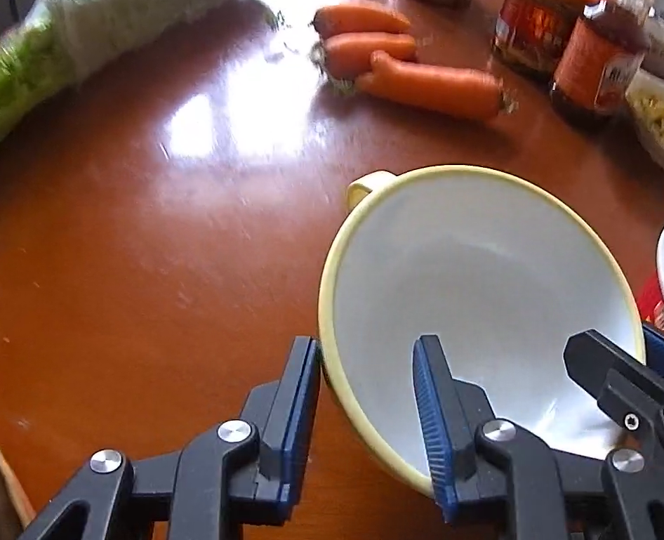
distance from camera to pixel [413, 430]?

12.6 centimeters

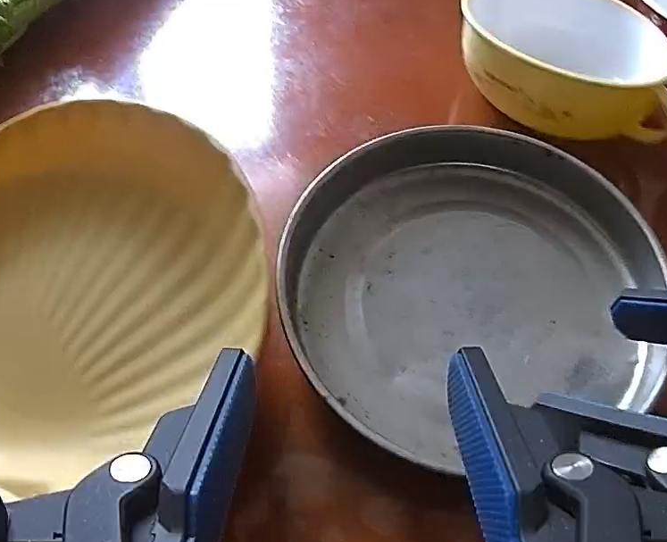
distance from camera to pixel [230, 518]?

14.8 centimeters

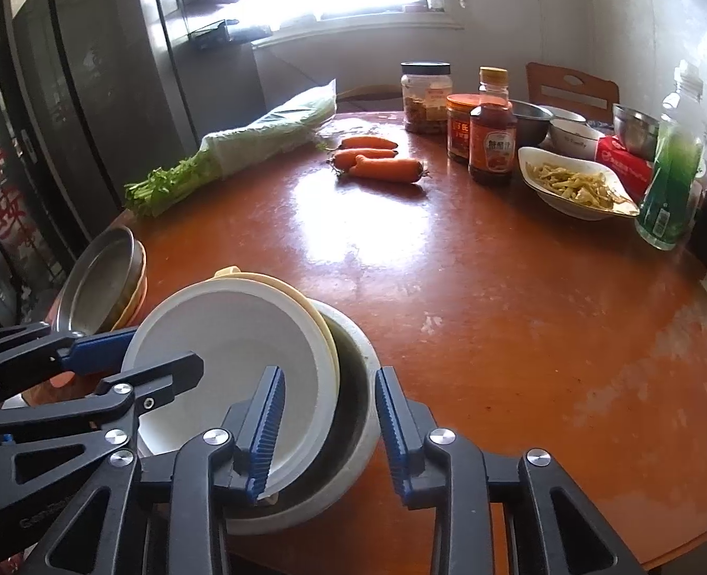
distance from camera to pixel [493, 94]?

30.7 centimeters

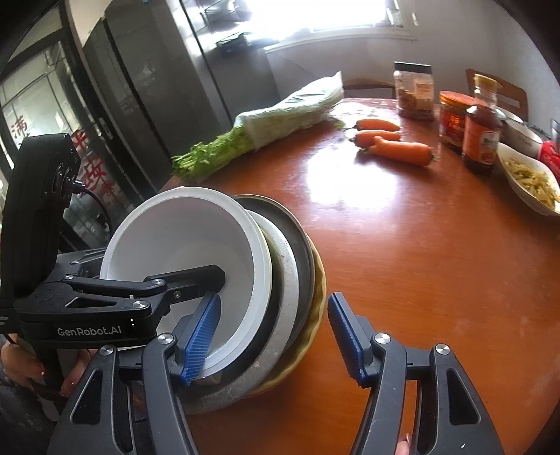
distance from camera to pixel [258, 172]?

34.3 centimeters

